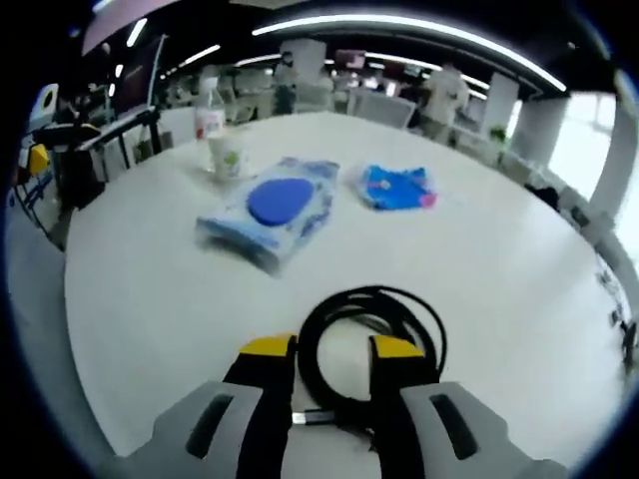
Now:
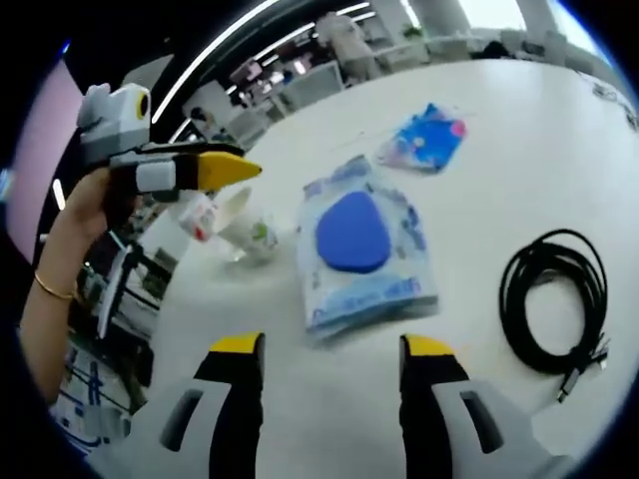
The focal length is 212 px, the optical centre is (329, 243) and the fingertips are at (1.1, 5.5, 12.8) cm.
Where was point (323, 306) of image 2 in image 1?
[219, 220]
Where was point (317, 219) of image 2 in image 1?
[270, 178]
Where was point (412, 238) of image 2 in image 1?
[305, 225]
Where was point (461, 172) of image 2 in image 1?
[394, 223]
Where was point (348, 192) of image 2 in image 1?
[305, 178]
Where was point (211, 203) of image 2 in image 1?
[223, 121]
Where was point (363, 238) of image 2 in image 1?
[280, 206]
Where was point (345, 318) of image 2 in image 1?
[222, 230]
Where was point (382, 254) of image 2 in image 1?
[278, 220]
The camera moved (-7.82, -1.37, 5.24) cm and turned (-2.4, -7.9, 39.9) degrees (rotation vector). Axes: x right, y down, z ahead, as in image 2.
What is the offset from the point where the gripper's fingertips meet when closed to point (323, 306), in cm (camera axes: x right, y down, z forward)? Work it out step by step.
In image 1: (219, 220)
Lens distortion: too large to triangulate
Depth by eye ≈ 17.1 cm
Right of the camera ≈ -0.5 cm
Down from the camera ≈ 5.3 cm
From the fingertips = (right, down, depth) - fingertips = (-0.5, 5.3, 17.1) - (1.1, 5.5, 12.8) = (-1.6, -0.2, 4.3) cm
Between the fingers? no
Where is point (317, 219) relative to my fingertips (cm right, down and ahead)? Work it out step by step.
In image 1: (270, 178)
Lens distortion: too large to triangulate
Depth by eye ≈ 25.3 cm
Right of the camera = (x - centre x) · depth / focal length = (317 - 329) · 25.3 / 212 = -1.4 cm
Down from the camera = (y - centre y) · depth / focal length = (219 - 243) · 25.3 / 212 = -2.9 cm
From the fingertips = (right, down, depth) - fingertips = (-1.4, -2.9, 25.3) - (1.1, 5.5, 12.8) = (-2.5, -8.4, 12.5) cm
Between the fingers? no
